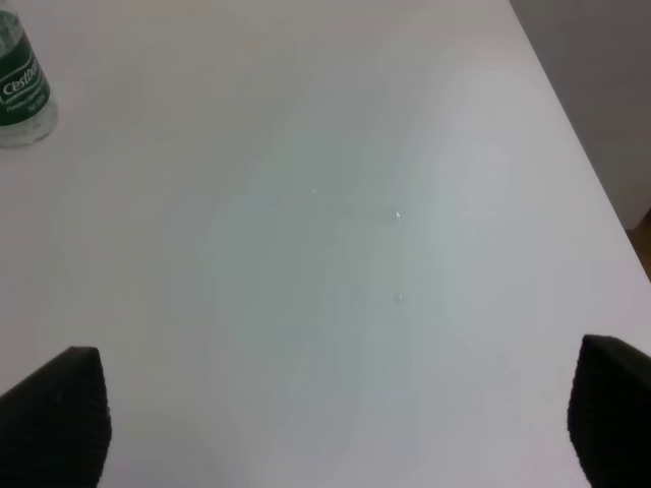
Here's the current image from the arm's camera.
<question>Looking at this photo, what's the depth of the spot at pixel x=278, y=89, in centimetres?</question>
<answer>The camera is 46.2 centimetres from the spot at pixel x=278, y=89.</answer>
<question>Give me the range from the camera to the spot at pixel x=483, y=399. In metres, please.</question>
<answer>Depth: 0.330 metres.</answer>
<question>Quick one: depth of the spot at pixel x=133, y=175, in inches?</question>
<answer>About 15.6 inches.</answer>
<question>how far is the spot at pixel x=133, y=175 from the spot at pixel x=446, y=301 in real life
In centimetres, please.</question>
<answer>The distance is about 21.0 centimetres.</answer>
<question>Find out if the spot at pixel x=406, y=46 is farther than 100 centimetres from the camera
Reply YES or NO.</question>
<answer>NO</answer>
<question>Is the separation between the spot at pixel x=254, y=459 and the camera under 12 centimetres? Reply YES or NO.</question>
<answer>NO</answer>
